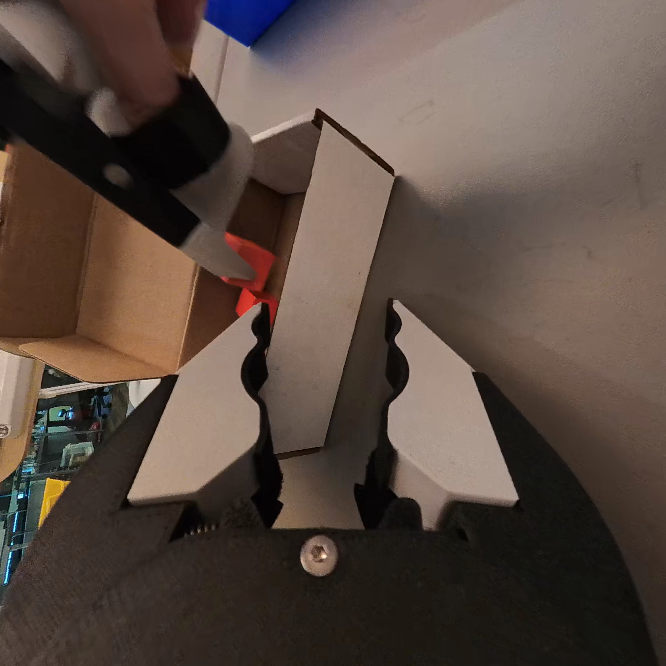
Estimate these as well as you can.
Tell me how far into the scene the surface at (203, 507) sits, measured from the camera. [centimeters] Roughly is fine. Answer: Roughly 6 centimeters from the viewpoint.
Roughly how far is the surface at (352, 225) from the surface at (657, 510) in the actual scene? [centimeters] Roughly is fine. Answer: 14 centimeters
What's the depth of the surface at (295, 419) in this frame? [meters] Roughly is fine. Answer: Roughly 0.16 meters from the viewpoint.
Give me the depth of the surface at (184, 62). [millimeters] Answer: Maybe 258 millimeters.
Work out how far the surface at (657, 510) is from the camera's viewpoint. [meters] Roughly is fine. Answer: Roughly 0.08 meters from the viewpoint.
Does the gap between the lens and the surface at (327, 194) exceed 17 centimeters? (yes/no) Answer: No
